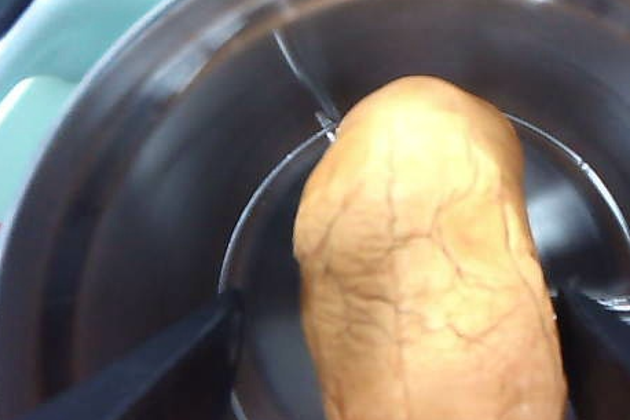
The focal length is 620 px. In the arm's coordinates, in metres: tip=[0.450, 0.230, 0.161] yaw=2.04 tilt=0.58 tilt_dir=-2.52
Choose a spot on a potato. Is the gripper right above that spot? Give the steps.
Potato: pixel (429, 320)
Spot straight below the gripper: (404, 308)
Error right in the picture ≈ 0.006 m
Error up in the picture ≈ -0.001 m
Picture right, in the arm's axes = (cos(yaw), sin(yaw)) = (cos(2.04), sin(2.04)) = (-0.452, 0.892)
Picture up, in the arm's axes = (-sin(yaw), cos(yaw)) = (-0.892, -0.452)
Move = error right · picture right + error up · picture up = 0.006 · (-0.452, 0.892) + (-0.001) · (-0.892, -0.452) = (-0.002, 0.006) m
Goal = tip + move = (0.450, 0.230) + (-0.002, 0.006) = (0.448, 0.236) m
Length of the move = √((-0.002)² + 0.006²) = 0.006 m
Lined up (within 0.02 m)? 0.006 < 0.02, so yes
